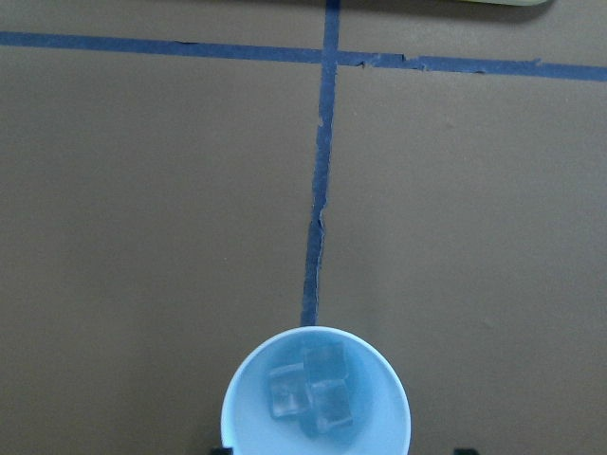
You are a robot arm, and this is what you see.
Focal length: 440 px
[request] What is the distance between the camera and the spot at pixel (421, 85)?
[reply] That's 281 mm.
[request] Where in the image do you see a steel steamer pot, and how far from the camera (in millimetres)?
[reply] No steel steamer pot in view, so I can't say.
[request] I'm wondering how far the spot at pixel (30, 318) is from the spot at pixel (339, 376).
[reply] Close to 189 mm.
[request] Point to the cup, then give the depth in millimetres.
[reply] (317, 399), 247 mm
